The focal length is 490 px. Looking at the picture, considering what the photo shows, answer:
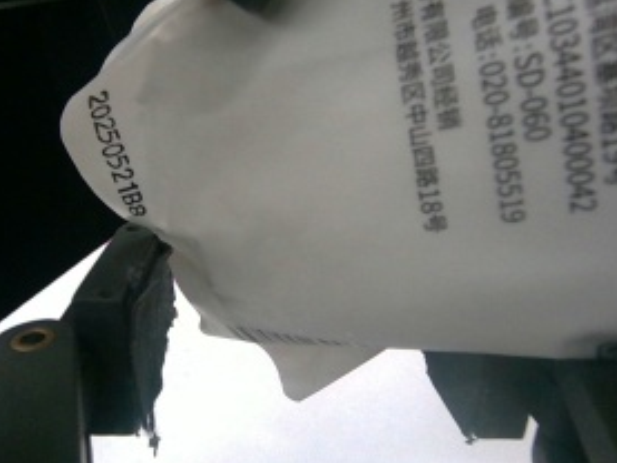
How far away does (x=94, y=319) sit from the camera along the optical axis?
6.9 centimetres

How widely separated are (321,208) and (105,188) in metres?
0.039

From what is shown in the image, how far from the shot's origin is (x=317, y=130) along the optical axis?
0.064 m

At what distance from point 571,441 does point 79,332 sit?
0.070 metres

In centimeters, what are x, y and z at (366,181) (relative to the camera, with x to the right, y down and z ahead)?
(0.7, -0.6, 6.4)

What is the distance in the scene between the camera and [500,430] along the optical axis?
81 mm

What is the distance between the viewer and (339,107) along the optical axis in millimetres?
62

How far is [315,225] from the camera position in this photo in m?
0.068

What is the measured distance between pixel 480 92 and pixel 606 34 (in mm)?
12

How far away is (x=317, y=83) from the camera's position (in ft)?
0.205

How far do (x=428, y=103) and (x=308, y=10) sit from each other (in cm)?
1.9

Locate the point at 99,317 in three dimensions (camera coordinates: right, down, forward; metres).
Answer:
(-0.031, 0.013, 0.069)

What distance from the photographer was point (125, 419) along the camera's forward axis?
0.075m

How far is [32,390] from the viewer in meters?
0.056

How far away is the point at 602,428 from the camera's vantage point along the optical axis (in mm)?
59

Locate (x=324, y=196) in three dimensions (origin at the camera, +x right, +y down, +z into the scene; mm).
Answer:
(2, -5, 66)

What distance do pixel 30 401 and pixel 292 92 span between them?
5.1 cm
